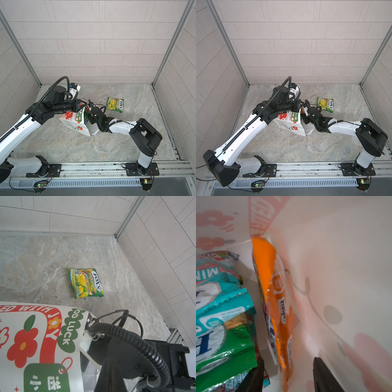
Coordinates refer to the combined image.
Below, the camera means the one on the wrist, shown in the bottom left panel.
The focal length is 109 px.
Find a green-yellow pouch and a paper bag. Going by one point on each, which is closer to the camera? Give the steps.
Green-yellow pouch: at (85, 283), depth ≈ 45.3 cm
Paper bag: at (8, 340), depth ≈ 15.9 cm
Comparison: 15.9 < 45.3
Answer: paper bag
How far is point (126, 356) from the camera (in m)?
0.15
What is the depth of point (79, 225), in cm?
58.5
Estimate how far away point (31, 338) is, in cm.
16.1
